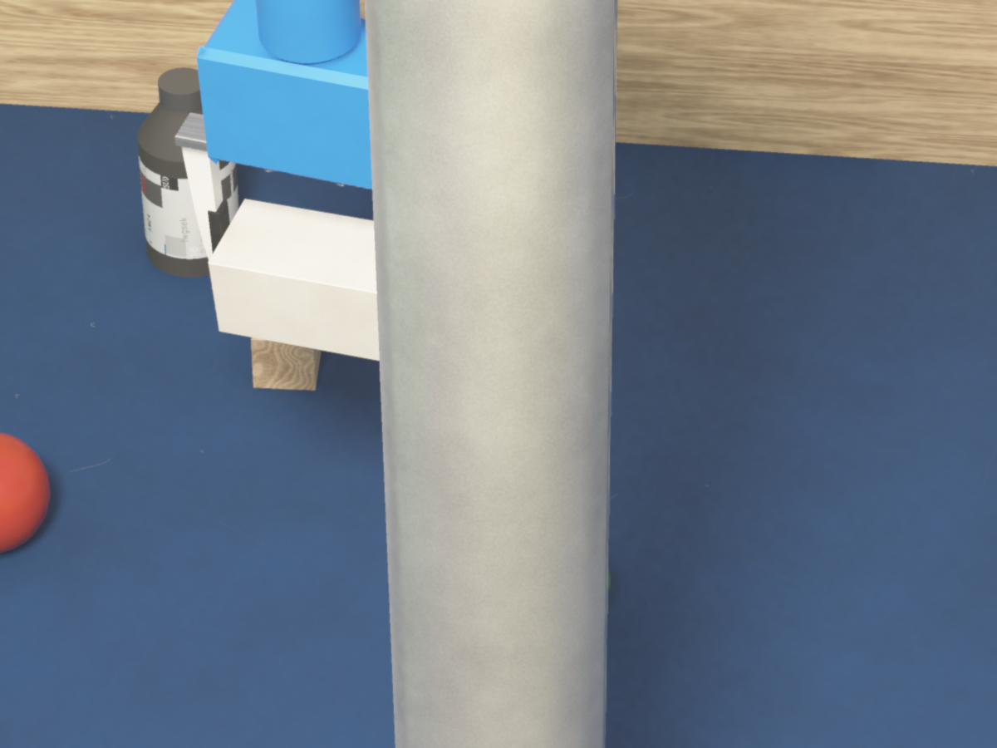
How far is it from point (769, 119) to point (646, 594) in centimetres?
44.2

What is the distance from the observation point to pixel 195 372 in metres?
1.497

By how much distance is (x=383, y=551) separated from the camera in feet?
4.537

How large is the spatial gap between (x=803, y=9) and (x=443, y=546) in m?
0.914

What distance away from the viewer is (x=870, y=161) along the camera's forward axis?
1.685 meters

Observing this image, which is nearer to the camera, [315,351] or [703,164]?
[315,351]

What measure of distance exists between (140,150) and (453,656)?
0.788 m

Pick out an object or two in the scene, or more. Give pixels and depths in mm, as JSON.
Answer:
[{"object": "block", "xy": [298, 278], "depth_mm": 1129}]

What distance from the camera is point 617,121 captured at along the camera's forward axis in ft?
5.525

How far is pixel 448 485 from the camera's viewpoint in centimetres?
76.5

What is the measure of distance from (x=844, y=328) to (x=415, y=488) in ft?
2.659

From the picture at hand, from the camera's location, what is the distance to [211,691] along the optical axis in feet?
4.263

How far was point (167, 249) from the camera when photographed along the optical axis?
1.557 metres

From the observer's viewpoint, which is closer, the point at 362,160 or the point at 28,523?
the point at 362,160

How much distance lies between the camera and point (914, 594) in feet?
4.486

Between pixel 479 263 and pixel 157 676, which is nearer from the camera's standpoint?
pixel 479 263

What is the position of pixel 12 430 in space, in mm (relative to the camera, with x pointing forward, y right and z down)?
(1453, -288, 33)

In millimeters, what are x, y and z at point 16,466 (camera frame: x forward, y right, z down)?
(1342, -263, 51)
